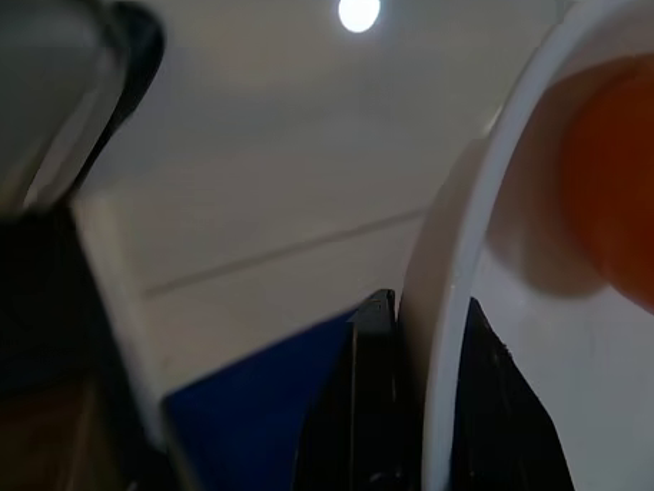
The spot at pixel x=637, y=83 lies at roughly 4.5 inches from the camera.
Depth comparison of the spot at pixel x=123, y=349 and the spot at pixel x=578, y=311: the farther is the spot at pixel x=123, y=349.
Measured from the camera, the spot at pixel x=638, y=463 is 6.0 inches away.
